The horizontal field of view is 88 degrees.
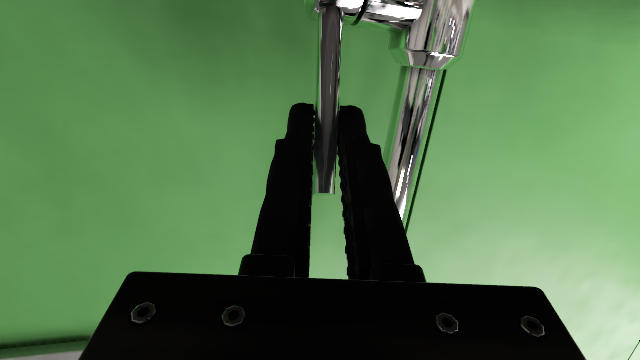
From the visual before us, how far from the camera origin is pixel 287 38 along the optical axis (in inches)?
9.32

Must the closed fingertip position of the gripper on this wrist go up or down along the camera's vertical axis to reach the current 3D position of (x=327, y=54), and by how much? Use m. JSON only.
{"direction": "up", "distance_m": 0.028}

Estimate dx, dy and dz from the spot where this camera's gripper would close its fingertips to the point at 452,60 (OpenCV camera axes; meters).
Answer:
(0.068, -0.034, 0.013)

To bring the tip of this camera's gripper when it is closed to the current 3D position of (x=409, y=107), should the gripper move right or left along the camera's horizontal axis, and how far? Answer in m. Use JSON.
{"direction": "right", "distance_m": 0.049}

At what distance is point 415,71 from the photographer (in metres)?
0.185

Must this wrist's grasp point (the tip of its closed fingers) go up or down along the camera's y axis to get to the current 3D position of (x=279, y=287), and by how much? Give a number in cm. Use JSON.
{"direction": "down", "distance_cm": 5.0}

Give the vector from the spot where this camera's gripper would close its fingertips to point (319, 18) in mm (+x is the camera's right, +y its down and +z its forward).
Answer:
(-3, -48, -6)

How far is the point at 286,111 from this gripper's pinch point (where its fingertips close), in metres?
0.098

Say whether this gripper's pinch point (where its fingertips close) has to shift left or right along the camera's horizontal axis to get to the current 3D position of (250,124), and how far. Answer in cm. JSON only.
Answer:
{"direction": "left", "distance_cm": 5.6}

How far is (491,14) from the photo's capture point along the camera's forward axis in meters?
0.269

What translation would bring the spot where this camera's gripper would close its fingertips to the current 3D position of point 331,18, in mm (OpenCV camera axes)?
(3, -46, -9)

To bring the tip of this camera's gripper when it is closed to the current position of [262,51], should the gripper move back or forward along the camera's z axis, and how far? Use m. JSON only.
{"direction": "forward", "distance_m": 0.070}

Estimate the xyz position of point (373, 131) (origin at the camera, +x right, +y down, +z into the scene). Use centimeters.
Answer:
(4.5, -4.1, 28.1)

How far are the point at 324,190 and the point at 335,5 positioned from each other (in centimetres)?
8.8

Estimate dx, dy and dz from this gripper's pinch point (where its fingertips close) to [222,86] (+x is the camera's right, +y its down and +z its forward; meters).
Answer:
(-0.073, -0.037, 0.072)

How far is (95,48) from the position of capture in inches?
8.27

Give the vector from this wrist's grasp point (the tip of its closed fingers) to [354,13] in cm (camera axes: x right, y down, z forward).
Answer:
(1.4, -5.2, -0.3)

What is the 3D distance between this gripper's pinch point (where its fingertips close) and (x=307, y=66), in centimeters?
9.9
